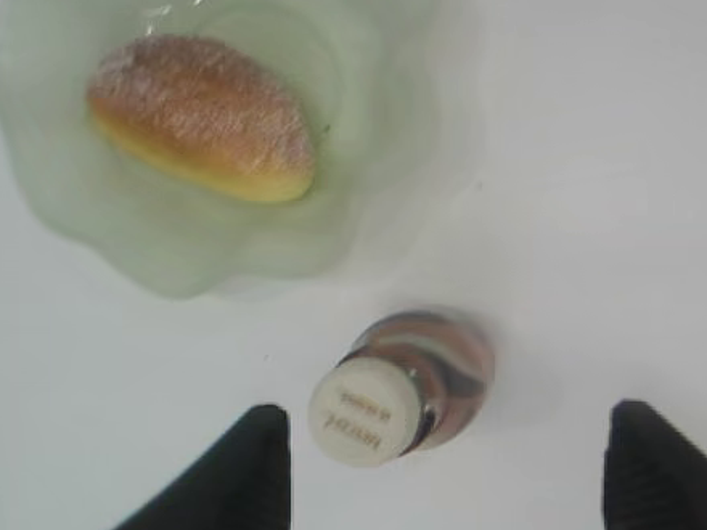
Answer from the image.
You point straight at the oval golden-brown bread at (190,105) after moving 11.0 cm left and 0.8 cm up.
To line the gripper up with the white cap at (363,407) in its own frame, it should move 2.3 cm left and 5.2 cm down.
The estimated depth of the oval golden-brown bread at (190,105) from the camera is 34.9 cm.
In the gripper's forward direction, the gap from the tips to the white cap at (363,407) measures 9.7 cm.
